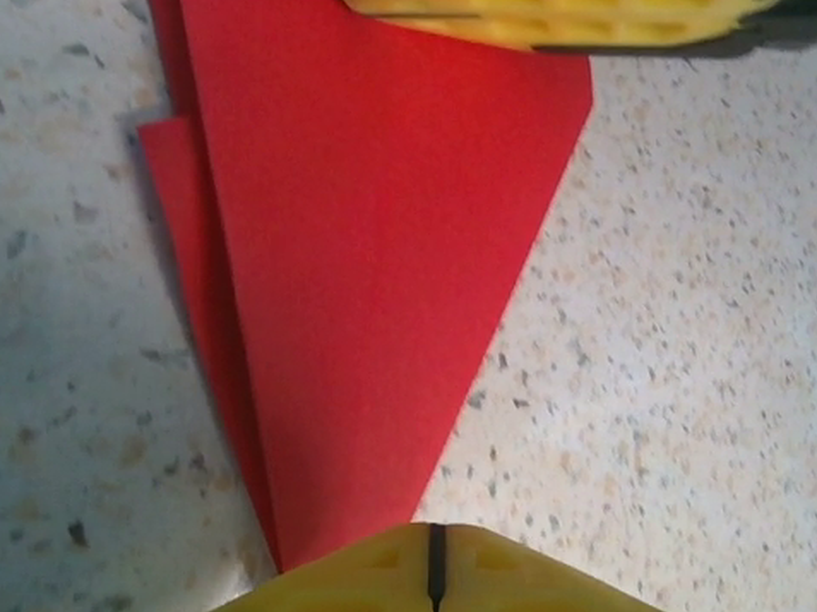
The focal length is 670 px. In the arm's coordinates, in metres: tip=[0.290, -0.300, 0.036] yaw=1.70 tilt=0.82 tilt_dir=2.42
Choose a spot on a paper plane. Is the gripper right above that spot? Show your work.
Paper plane: pixel (370, 249)
Spot straight below the gripper: (348, 522)
Offset right in the image ≈ 0.003 m
Offset up in the image ≈ 0.047 m
Image right, in the arm's axes = (cos(yaw), sin(yaw)) = (cos(1.70), sin(1.70)) = (-0.129, 0.992)
Image up, in the arm's axes = (-sin(yaw), cos(yaw)) = (-0.992, -0.129)
Move = offset right * image right + offset up * image up = 0.003 * (-0.129, 0.992) + 0.047 * (-0.992, -0.129) = (-0.047, -0.003) m
New position = tip + move = (0.290, -0.300) + (-0.047, -0.003) = (0.243, -0.303) m
Distance to move = sqrt((-0.047)^2 + (-0.003)^2) = 0.047 m
Lined up (within 0.02 m)? 0.047 >= 0.02, so no
